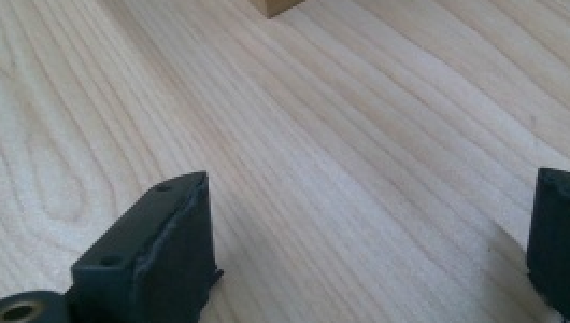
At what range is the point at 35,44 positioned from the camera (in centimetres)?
14.6

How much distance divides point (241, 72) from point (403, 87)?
4.5 centimetres

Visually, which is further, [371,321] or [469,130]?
[469,130]

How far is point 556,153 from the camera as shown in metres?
0.111

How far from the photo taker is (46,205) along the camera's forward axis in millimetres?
118

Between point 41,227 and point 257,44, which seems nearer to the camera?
point 41,227

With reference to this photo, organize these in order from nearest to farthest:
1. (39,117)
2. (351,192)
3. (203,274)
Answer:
1. (203,274)
2. (351,192)
3. (39,117)

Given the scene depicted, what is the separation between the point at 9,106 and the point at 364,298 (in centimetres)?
10.8

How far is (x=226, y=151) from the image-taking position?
12.1 cm

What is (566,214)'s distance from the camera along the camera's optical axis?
73 mm

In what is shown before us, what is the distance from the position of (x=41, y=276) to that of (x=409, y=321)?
8.1cm

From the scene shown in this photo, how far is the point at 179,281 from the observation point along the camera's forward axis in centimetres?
7.4

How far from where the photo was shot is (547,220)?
0.255ft

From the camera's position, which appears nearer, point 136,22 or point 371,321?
point 371,321

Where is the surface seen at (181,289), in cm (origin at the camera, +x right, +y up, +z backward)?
(-1.6, -2.0, -7.5)

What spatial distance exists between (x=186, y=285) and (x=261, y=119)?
5.8cm

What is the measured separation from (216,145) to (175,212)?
4.8 centimetres

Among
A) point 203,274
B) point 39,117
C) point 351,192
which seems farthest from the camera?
point 39,117

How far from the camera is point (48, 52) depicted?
0.472ft

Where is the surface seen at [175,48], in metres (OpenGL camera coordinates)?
(-0.032, 0.033, -0.140)

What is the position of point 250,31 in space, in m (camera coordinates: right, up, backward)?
(-0.010, 0.039, -0.142)

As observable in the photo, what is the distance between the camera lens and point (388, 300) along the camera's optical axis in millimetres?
98

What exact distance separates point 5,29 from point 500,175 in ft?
0.490
